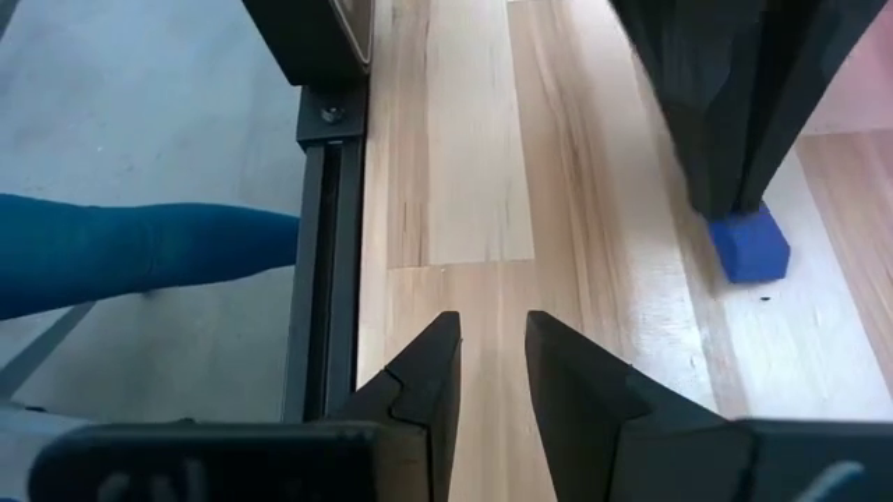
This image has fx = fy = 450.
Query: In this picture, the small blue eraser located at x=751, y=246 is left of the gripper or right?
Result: Right
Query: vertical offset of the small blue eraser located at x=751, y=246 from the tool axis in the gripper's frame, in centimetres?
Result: Up 1.3 centimetres
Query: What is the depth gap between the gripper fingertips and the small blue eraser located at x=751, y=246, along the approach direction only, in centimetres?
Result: About 2.3 centimetres
